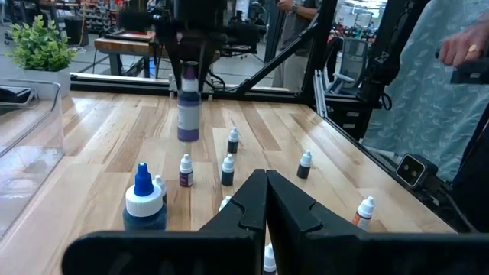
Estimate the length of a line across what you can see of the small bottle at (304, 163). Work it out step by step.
Real size: about 4.8 cm
Endpoints: (301, 178), (308, 151)
Size in the image = sqrt((308 - 301)^2 + (178 - 151)^2) = 28 px
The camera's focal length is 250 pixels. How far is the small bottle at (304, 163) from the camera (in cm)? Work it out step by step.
Depth = focal length * real size / size in the image = 250 * 4.8 / 28 = 42.9 cm
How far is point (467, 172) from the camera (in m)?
0.402
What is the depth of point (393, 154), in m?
2.133
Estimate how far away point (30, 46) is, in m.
0.536
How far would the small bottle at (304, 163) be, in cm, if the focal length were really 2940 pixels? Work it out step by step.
Depth = focal length * real size / size in the image = 2940 * 4.8 / 28 = 504.0 cm
